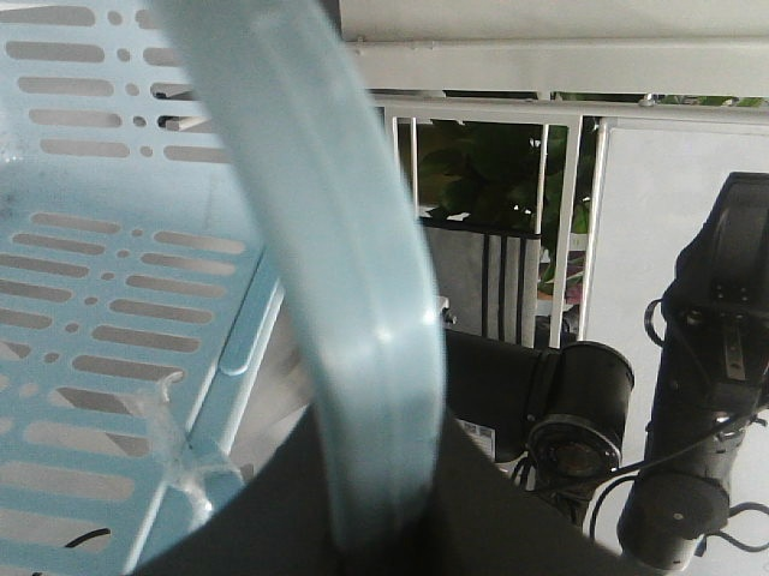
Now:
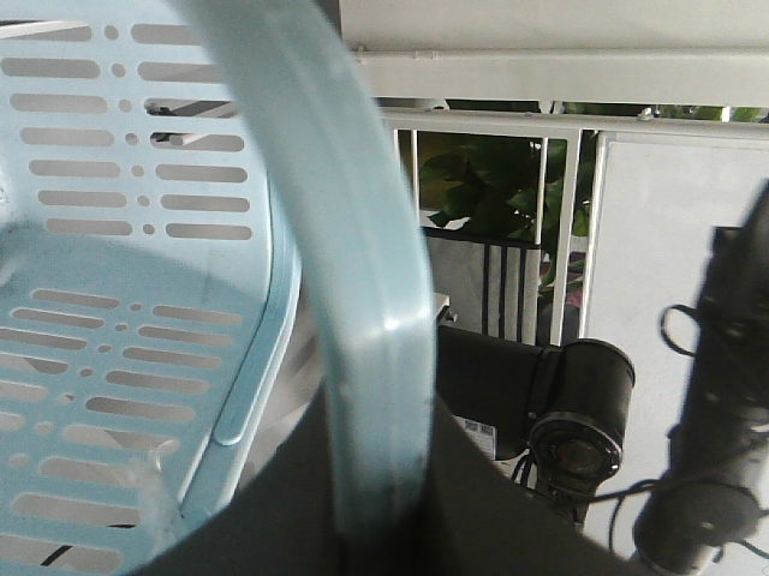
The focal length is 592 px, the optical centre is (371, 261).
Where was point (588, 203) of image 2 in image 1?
[587, 199]
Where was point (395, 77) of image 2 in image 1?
[395, 68]
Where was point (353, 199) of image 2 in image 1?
moved
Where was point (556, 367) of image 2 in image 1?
moved
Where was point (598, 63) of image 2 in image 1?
[599, 52]
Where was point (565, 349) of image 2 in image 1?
moved
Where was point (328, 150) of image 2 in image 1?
moved
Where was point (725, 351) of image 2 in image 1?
moved
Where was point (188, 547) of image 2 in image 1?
on the gripper
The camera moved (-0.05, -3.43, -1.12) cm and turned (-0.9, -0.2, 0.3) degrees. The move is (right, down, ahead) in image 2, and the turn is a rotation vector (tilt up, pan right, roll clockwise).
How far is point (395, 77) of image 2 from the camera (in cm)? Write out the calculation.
In image 1: (395, 68)
Lens distortion: small
Without the rotation = (395, 68) rotated by (0.9, 0.2, -0.3) degrees = (396, 58)
Shift in y = 58 - 77 = -19 px
Pixels from centre = 58 - 261 = -203 px
Depth = (focal length · move down - pixels from centre · move ahead) / shift = (592 · (-3.43) - (-203) · (-1.12)) / (-19) = (-2030.56 - 227.36) / (-19) = -2257.92 / (-19) = 118.8 cm
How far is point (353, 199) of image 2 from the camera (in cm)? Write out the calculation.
In image 1: it moved, so can't triangulate
Depth by eye ≈ 6.5 cm
